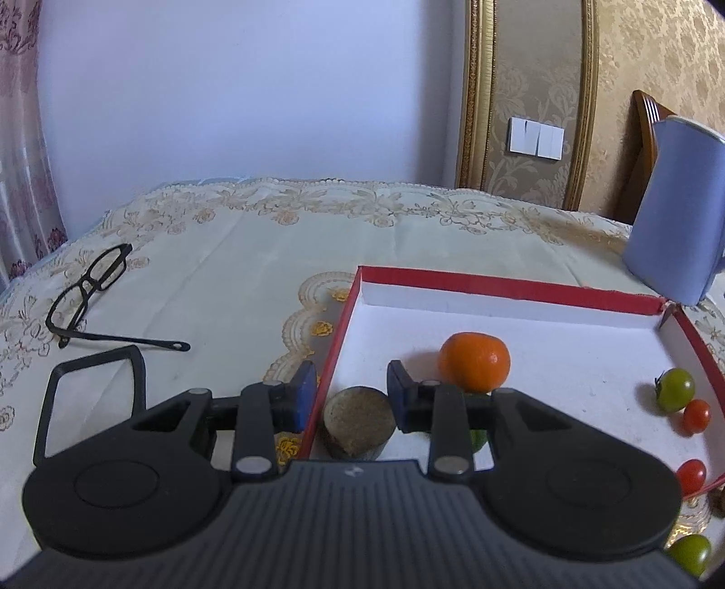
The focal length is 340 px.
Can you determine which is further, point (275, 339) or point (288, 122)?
point (288, 122)

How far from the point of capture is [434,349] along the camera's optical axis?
226 mm

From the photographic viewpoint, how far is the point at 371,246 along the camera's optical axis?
0.36m

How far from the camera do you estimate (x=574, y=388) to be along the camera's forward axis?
0.19m

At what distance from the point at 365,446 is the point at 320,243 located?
260 mm

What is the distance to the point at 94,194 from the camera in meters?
0.77

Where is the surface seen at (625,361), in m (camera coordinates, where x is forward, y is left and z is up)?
(0.206, -0.222, -0.061)

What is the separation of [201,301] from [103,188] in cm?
83.4

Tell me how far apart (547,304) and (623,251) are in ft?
0.95

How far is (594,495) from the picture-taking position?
0.04 m

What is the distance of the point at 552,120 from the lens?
678mm

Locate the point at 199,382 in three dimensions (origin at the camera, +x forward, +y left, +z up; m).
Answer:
(0.198, 0.101, -0.063)

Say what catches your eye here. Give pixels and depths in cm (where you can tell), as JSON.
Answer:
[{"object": "green tomato", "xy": [675, 390]}, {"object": "brown stub", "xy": [357, 420], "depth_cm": 14.6}, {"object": "red-walled tray", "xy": [349, 313], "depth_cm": 22.1}]

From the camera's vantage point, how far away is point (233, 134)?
0.74 metres

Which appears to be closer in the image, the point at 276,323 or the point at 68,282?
the point at 276,323

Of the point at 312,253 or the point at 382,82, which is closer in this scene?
the point at 312,253

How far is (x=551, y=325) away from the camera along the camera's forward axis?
243mm

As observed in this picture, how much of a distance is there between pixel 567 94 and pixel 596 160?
239 millimetres
